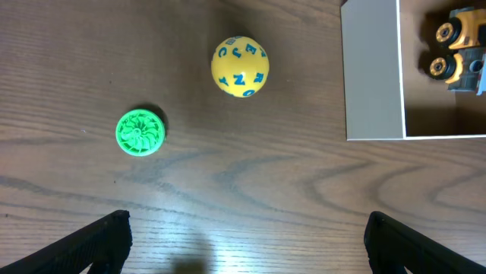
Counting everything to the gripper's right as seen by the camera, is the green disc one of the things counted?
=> No.
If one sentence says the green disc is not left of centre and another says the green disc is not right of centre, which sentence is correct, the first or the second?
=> The second.
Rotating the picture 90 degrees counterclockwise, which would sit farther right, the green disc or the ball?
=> The green disc.
